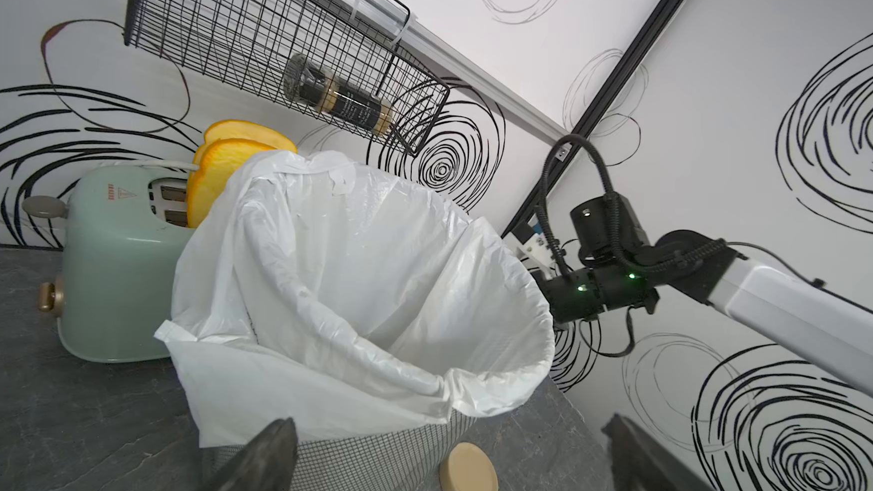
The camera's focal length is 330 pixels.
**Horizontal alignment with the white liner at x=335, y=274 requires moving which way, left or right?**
left

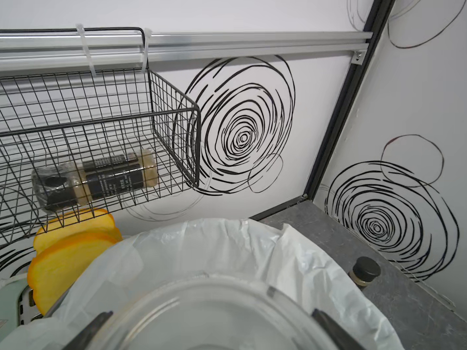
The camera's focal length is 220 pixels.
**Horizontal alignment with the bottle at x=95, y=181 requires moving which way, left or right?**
left

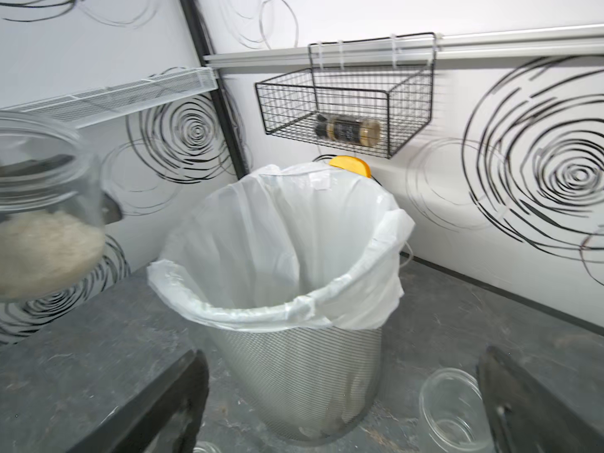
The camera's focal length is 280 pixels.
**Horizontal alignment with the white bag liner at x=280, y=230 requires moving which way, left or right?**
left

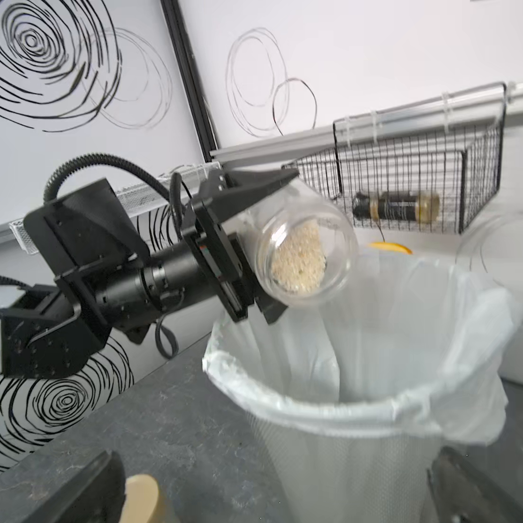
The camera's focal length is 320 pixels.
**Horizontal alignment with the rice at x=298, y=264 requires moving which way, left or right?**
right

